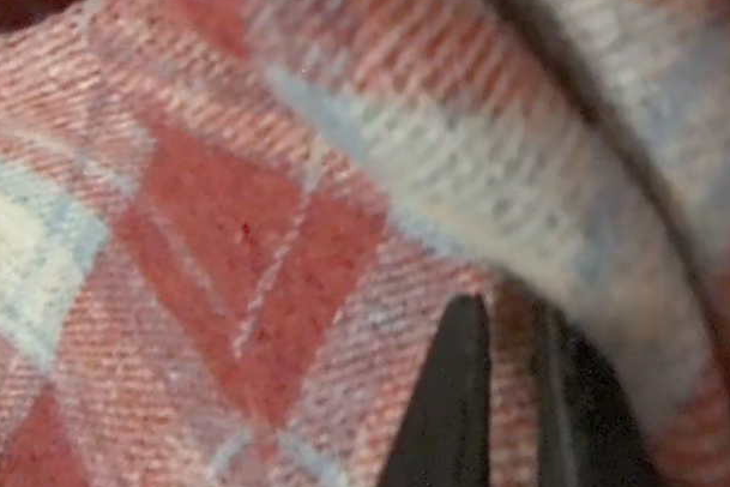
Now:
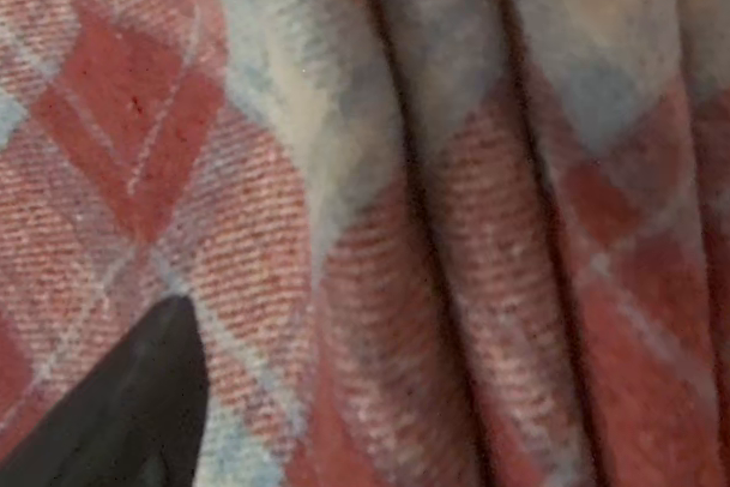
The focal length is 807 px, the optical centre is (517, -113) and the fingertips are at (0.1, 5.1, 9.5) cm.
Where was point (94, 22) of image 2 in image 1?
[171, 135]
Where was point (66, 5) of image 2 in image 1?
[128, 120]
